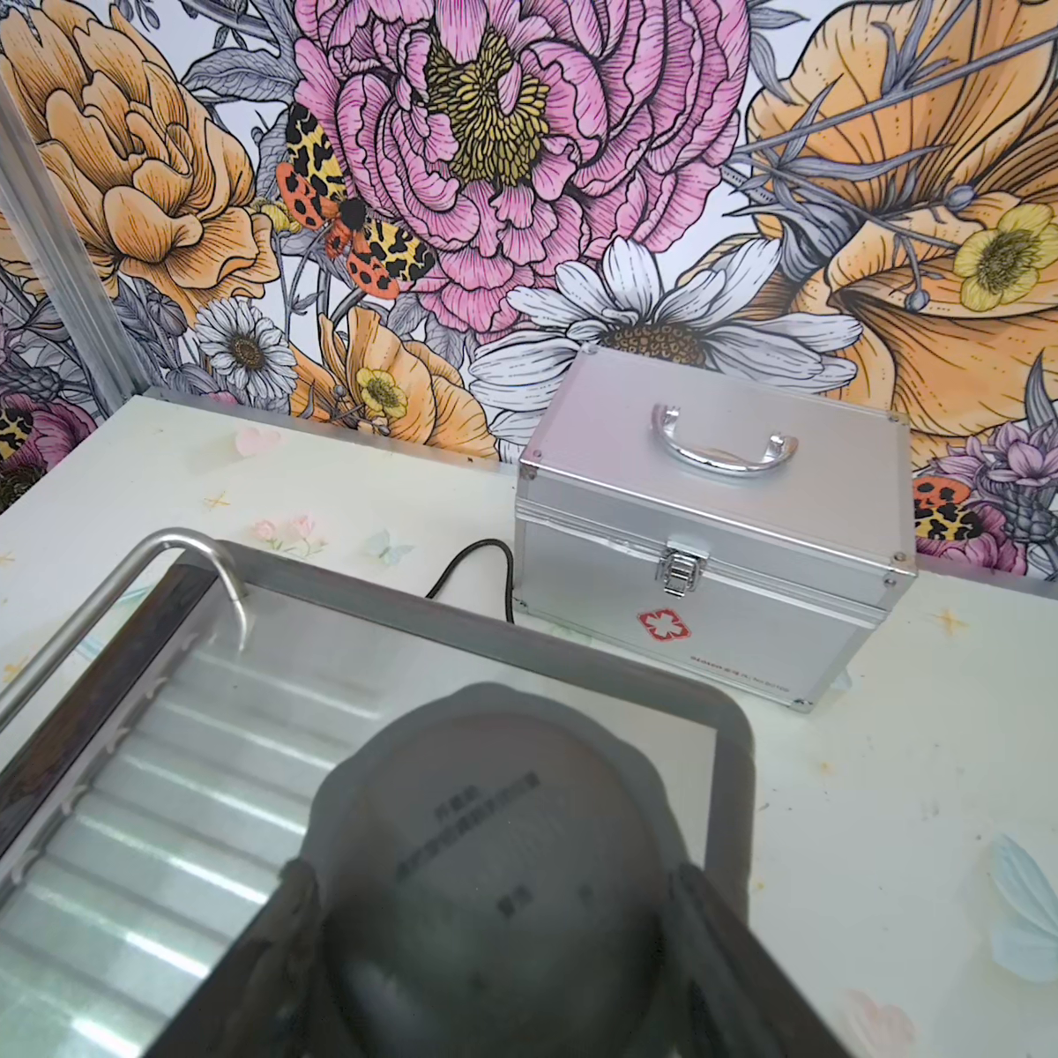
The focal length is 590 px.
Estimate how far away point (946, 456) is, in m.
0.52
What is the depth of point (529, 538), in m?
0.46
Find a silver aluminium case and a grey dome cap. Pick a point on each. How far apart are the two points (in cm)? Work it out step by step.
Silver aluminium case: pixel (716, 530), depth ≈ 39.1 cm
Grey dome cap: pixel (488, 824), depth ≈ 9.7 cm
Offset in the image plane ≈ 15.8 cm
Depth offset = 39.1 − 9.7 = 29.4 cm
Distance = √(offset in the image plane² + depth offset²) = √(15.8² + 29.4²) = 33.4 cm
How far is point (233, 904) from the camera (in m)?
0.15
